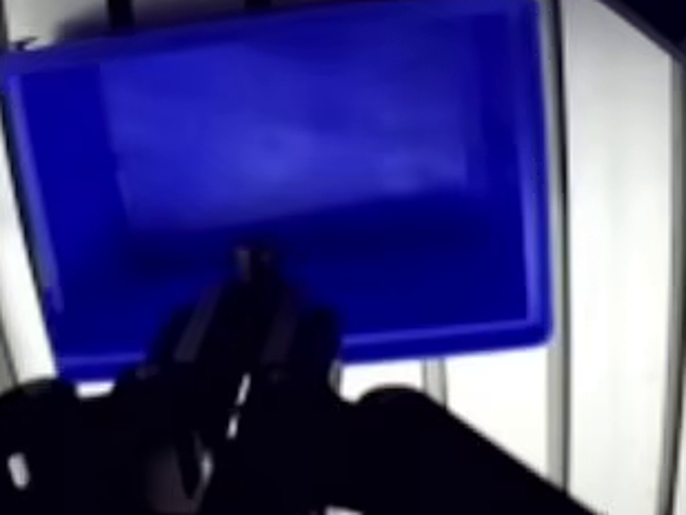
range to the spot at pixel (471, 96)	11.5 inches.
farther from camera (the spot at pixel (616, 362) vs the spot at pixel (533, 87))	The spot at pixel (616, 362).
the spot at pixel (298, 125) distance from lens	11.7 inches.
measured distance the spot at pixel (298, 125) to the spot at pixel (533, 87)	4.0 inches.
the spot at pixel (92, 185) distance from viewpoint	11.6 inches.
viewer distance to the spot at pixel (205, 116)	11.7 inches.
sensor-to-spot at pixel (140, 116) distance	11.7 inches.
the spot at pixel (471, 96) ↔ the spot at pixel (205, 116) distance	3.7 inches.
